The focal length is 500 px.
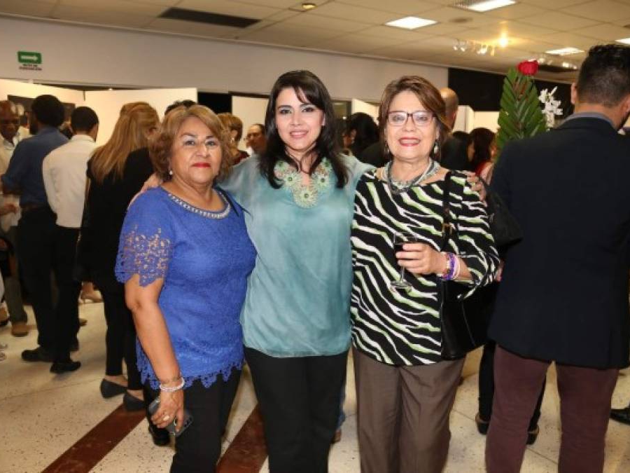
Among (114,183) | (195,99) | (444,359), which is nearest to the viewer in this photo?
(444,359)

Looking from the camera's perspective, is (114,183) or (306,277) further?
(114,183)

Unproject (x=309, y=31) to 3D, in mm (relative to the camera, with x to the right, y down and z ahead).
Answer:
(-95, -3609, 8813)

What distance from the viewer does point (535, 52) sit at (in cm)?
1082

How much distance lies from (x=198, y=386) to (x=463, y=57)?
1123 cm

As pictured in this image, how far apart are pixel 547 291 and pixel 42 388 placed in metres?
3.26

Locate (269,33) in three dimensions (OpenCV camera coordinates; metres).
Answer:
(-0.81, -3.62, 8.90)

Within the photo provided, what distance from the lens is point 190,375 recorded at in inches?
65.9

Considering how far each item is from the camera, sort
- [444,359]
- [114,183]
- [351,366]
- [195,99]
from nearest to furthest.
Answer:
[444,359] < [114,183] < [351,366] < [195,99]

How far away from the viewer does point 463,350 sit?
1.67 m

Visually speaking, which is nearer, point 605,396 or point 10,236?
point 605,396

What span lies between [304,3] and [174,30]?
2.81 meters

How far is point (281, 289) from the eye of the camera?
5.68ft

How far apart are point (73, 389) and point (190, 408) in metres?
2.17

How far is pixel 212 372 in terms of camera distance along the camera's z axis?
1.70 m

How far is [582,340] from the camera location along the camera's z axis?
1.78 meters

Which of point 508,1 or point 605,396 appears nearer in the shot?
point 605,396

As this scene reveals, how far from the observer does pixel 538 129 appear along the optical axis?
2.43m

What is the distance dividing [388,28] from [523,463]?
7.65m

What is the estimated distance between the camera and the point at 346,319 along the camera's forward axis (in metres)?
1.84

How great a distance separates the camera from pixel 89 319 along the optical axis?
4.85m

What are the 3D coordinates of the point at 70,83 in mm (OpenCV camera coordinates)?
(-4049, -2537, 8160)

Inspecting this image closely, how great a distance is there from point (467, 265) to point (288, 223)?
2.00 ft
